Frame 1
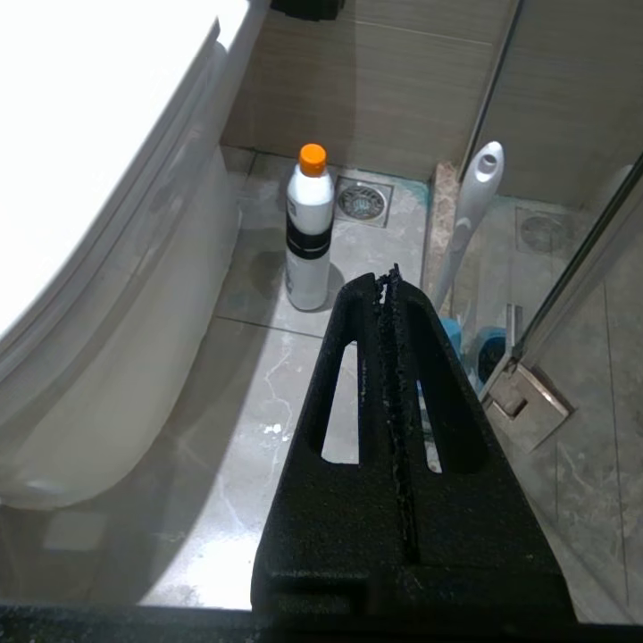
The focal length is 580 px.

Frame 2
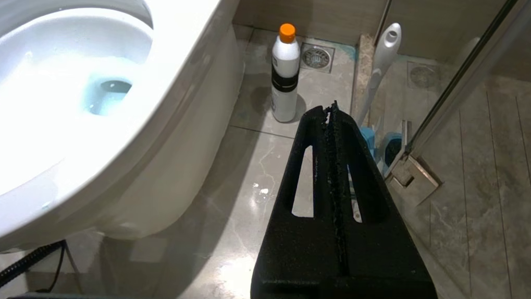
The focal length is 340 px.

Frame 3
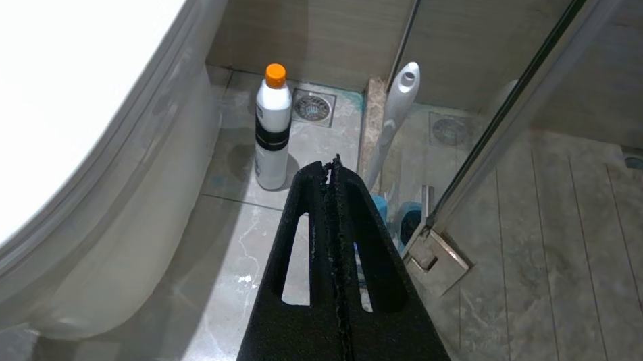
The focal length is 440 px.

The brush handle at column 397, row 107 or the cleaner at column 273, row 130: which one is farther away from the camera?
My answer is the cleaner.
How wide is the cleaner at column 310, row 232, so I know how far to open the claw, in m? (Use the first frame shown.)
Something like 0.058 m.
